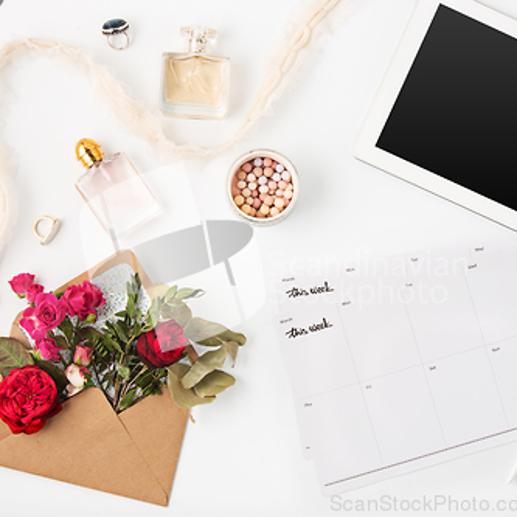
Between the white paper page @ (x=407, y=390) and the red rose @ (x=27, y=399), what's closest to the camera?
The red rose
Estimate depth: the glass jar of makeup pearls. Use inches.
20.1 in
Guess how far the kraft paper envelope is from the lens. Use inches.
19.9 in
